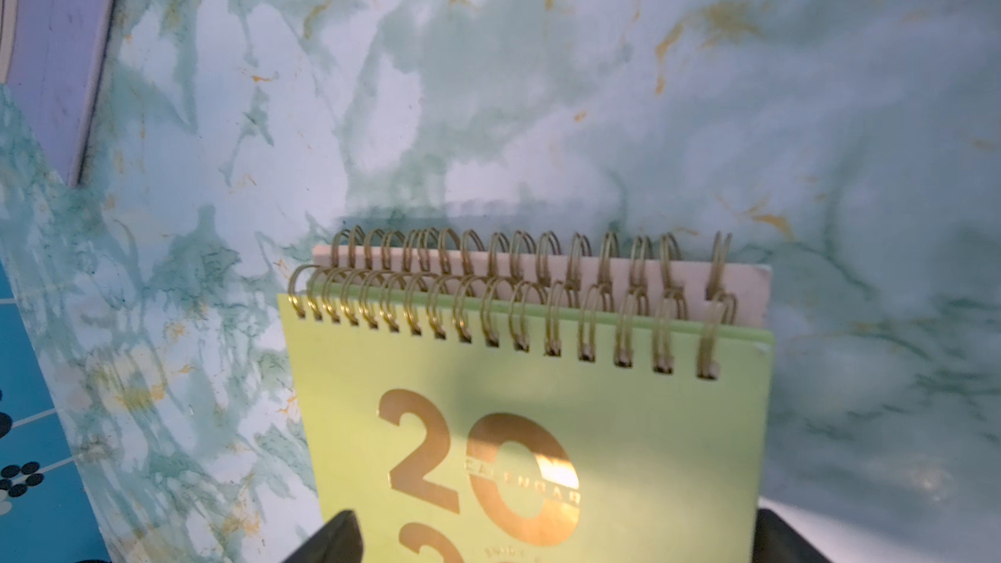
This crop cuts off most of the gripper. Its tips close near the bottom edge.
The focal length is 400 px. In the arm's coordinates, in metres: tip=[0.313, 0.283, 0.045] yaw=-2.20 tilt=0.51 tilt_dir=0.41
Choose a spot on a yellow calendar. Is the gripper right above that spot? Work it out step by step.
Yellow calendar: pixel (535, 423)
Where the gripper would land: (561, 507)
Offset right in the picture ≈ -0.007 m
Offset up in the picture ≈ 0.022 m
Picture right, in the arm's axes = (cos(yaw), sin(yaw)) = (cos(-2.20), sin(-2.20)) = (-0.589, -0.808)
Picture up, in the arm's axes = (-sin(yaw), cos(yaw)) = (0.808, -0.589)
Move = offset right * picture right + offset up * picture up = -0.007 * (-0.589, -0.808) + 0.022 * (0.808, -0.589) = (0.022, -0.007) m
New position = tip + move = (0.313, 0.283) + (0.022, -0.007) = (0.335, 0.276) m
Distance to move = sqrt(0.022^2 + (-0.007)^2) = 0.023 m
Lined up (within 0.02 m)? 0.023 >= 0.02, so no
